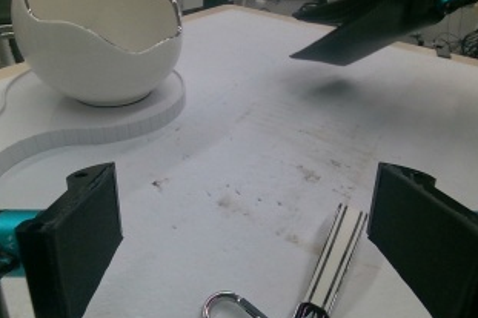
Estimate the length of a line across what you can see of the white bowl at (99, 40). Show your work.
True size: about 12.0 cm
Opposite edges: (20, 49), (179, 49)
Size in the image = 179 - 20 = 159 px
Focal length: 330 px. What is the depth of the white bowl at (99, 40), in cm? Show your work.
Depth = focal length * true size / size in the image = 330 * 12.0 / 159 = 24.9 cm
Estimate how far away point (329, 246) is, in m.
0.189
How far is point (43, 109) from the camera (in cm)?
28.4
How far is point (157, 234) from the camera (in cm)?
20.4
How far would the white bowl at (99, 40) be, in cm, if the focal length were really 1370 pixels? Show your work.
Depth = focal length * true size / size in the image = 1370 * 12.0 / 159 = 103.4 cm
